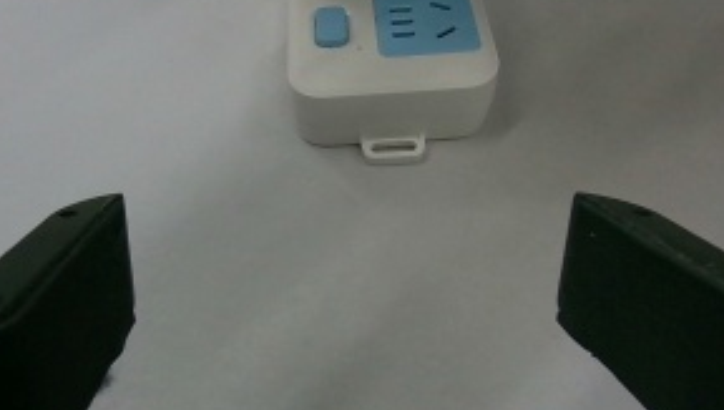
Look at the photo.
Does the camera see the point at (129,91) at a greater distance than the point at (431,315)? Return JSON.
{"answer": true}
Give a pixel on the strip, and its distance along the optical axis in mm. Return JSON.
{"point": [393, 86], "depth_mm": 177}
